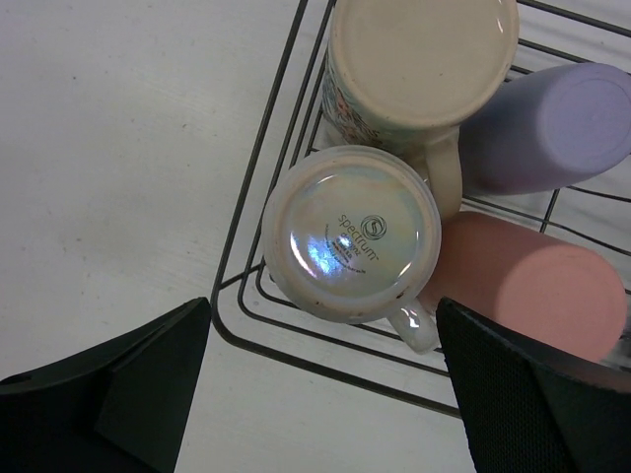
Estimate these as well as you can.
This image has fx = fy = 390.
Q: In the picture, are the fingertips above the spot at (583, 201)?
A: No
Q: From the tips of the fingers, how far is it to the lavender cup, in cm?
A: 13.5 centimetres
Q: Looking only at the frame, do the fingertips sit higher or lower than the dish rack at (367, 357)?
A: Higher
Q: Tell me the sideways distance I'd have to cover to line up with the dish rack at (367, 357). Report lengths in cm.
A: Right: 3.9 centimetres
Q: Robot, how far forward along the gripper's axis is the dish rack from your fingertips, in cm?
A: 5.6 centimetres
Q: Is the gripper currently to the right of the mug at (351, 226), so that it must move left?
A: No
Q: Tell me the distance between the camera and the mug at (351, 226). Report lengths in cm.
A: 18.1 centimetres
